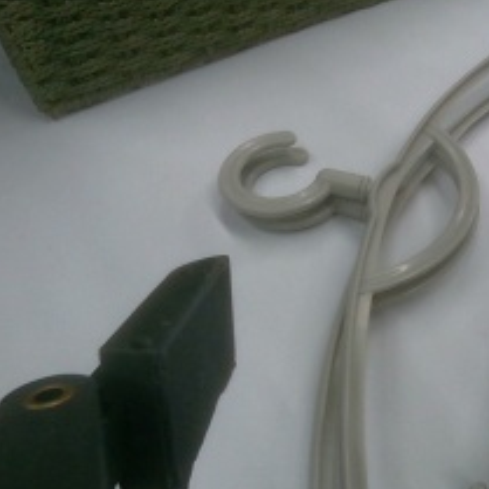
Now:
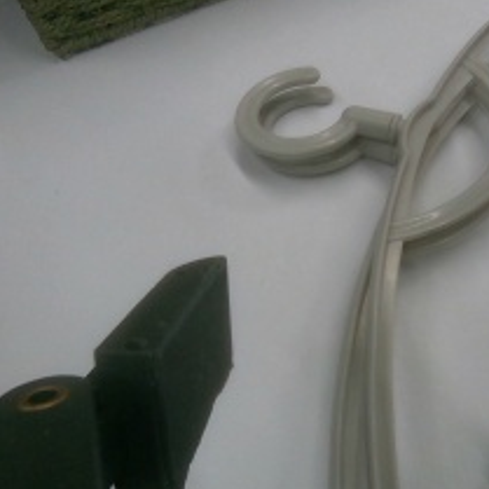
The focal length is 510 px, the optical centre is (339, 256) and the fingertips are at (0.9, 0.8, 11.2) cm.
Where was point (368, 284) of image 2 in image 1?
[342, 329]
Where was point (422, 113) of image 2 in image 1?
[389, 174]
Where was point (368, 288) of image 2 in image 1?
[342, 332]
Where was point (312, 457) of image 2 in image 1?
out of view
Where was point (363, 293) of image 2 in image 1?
[338, 338]
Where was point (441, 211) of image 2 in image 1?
[408, 264]
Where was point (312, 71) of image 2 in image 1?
[289, 135]
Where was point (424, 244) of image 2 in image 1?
[392, 295]
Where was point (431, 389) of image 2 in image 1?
[399, 427]
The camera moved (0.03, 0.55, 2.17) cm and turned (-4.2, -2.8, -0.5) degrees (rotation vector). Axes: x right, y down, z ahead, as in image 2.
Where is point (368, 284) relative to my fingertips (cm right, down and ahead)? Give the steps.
Match in image 1: (342, 329)
Lens distortion: small
Corrected for the turn = (342, 329) rotated by (4.2, 2.8, 0.5) degrees = (366, 291)
Disparity in y = 291 - 284 = 7 px, too small to triangulate
Depth ~ 19.8 cm
Right of the camera = (x - centre x) * depth / focal length = (368 - 339) * 19.8 / 510 = 1.1 cm
Down from the camera = (y - centre y) * depth / focal length = (284 - 256) * 19.8 / 510 = 1.1 cm
Offset = (right, down, depth) - fingertips = (1.1, 1.1, 19.8) - (0.9, 0.8, 11.2) = (0.2, 0.3, 8.6) cm
If I closed now, would that point be between the fingertips? no
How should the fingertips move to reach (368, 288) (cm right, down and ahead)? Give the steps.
Match in image 1: (342, 332)
Lens distortion: small
Corrected for the turn = (342, 332) rotated by (4.2, 2.8, 0.5) degrees = (366, 294)
Disparity in y = 294 - 288 = 6 px, too small to triangulate
Depth ~ 19.6 cm
Right of the camera = (x - centre x) * depth / focal length = (368 - 339) * 19.6 / 510 = 1.1 cm
Down from the camera = (y - centre y) * depth / focal length = (288 - 256) * 19.6 / 510 = 1.2 cm
Offset = (right, down, depth) - fingertips = (1.1, 1.2, 19.6) - (0.9, 0.8, 11.2) = (0.2, 0.4, 8.4) cm
If I closed now, would that point be between the fingertips? no
